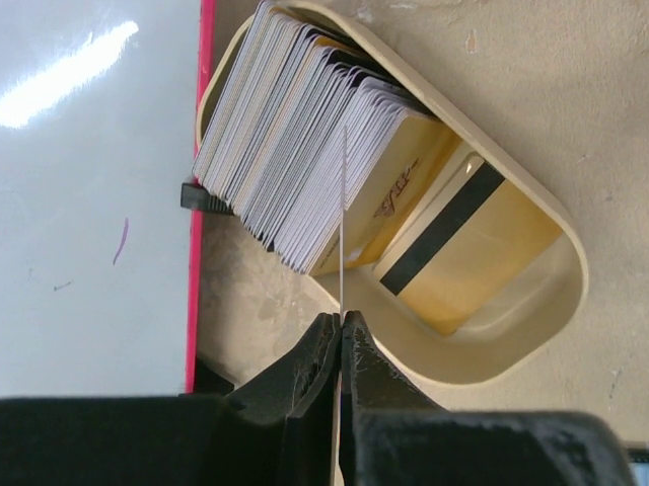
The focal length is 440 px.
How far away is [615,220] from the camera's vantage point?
18.5cm

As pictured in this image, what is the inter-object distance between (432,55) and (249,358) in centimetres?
22.8

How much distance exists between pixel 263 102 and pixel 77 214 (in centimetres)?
11.8

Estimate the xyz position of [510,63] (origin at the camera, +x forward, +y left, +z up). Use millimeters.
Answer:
(185, -82, 79)

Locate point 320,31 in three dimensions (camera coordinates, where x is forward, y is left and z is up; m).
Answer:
(0.168, 0.001, 0.081)

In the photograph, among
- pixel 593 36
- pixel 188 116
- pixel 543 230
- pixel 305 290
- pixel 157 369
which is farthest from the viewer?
pixel 157 369

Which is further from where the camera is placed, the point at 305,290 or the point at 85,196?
the point at 305,290

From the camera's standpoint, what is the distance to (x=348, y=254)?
0.687 feet

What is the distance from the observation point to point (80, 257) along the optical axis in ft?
0.795

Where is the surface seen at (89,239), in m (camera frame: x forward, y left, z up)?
(0.238, 0.122, 0.002)

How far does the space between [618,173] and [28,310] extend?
305 mm

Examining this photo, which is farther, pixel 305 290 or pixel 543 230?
pixel 305 290

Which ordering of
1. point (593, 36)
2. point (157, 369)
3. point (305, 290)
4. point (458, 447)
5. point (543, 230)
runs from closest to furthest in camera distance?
point (458, 447) → point (593, 36) → point (543, 230) → point (305, 290) → point (157, 369)

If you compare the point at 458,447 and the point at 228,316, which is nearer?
the point at 458,447

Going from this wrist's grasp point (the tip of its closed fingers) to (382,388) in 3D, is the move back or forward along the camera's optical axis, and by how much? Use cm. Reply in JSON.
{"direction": "back", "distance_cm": 6.8}

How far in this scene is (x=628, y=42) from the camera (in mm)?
163

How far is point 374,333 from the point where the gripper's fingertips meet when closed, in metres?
0.066

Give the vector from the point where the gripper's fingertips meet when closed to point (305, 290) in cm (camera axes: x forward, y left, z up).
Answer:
(12.4, 1.7, -0.3)

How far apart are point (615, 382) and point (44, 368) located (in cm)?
32.1

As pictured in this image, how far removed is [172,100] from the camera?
0.213 metres

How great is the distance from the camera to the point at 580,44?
0.171m

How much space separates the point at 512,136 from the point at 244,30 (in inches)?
4.99

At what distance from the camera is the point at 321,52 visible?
165mm

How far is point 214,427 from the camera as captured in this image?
33mm

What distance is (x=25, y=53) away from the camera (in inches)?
7.53

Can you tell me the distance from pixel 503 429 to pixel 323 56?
15.9 centimetres

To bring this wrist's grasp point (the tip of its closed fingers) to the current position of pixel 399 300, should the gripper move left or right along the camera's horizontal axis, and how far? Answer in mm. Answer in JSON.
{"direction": "right", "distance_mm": 35}
